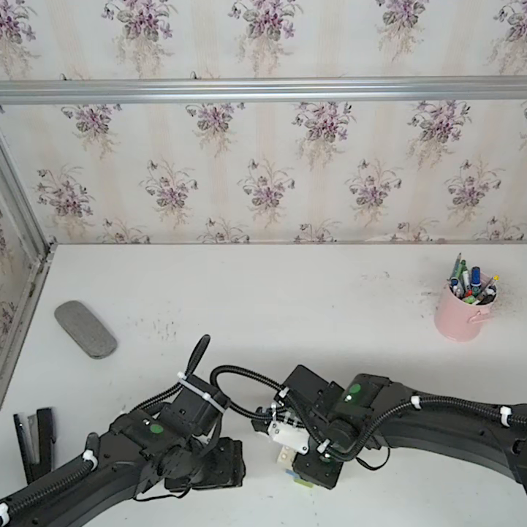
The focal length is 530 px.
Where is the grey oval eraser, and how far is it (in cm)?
(74, 317), 105.0 cm
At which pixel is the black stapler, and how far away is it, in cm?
(35, 431), 90.3 cm
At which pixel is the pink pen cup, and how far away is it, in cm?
(462, 308), 98.3 cm
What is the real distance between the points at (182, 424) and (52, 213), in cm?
73.4
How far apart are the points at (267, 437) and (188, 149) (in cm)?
60.5
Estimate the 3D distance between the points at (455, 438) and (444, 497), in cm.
39.7
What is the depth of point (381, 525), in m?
0.832
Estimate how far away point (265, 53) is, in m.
0.948
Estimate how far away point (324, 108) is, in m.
1.024
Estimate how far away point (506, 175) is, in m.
1.141
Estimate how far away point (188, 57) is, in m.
0.943
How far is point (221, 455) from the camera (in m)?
0.750
